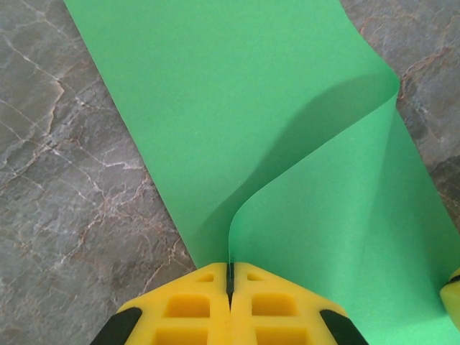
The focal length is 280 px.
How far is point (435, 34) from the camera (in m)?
0.115
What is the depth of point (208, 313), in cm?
7.2
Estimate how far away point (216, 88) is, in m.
0.100
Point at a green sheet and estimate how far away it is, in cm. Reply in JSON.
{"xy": [256, 104], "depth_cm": 10.1}
